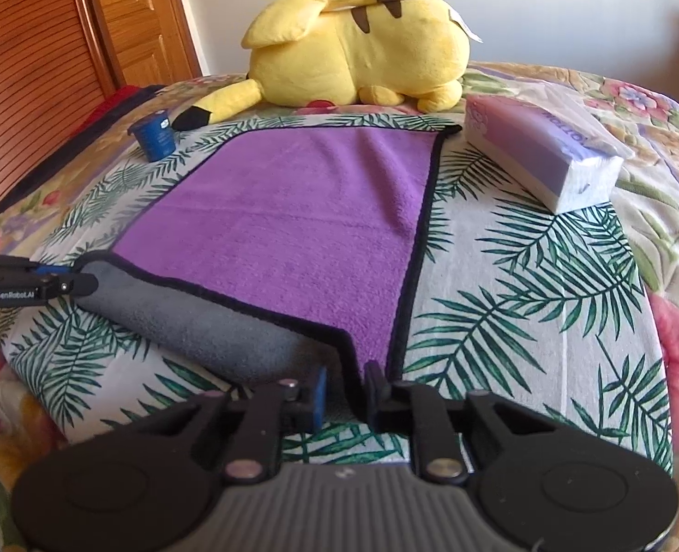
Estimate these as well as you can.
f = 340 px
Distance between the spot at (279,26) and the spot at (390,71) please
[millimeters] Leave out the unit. 191
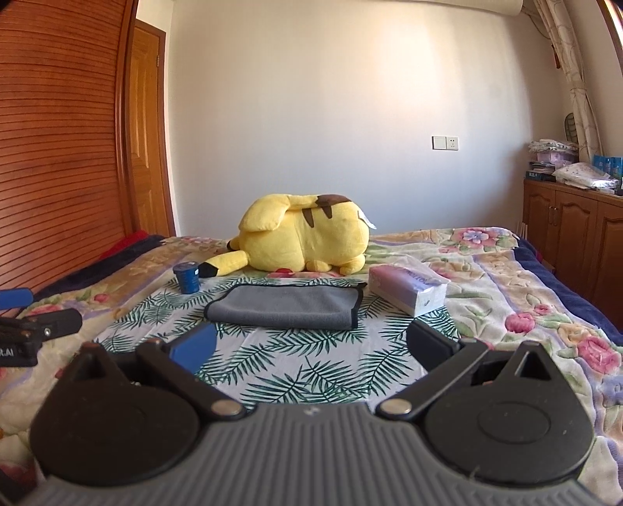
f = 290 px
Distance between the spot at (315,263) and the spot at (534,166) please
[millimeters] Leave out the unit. 1594
